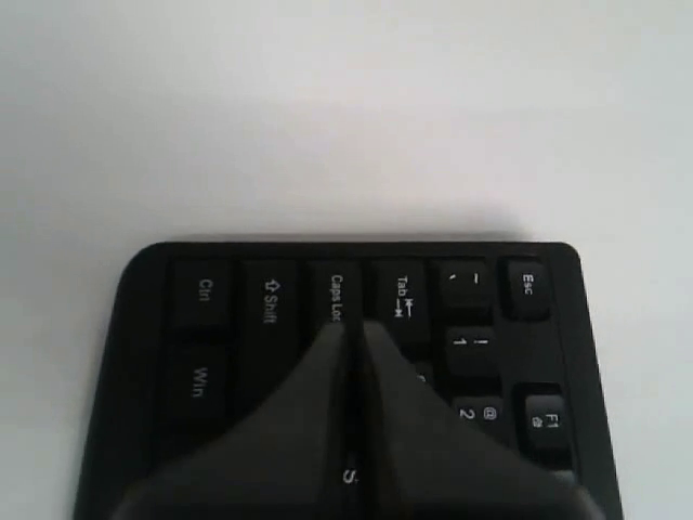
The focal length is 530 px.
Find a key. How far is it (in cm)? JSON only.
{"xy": [200, 281], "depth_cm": 15.2}
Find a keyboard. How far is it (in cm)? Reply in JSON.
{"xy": [214, 322], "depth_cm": 14.7}
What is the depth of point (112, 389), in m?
0.144
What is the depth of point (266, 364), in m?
0.145
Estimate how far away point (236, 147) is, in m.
0.183
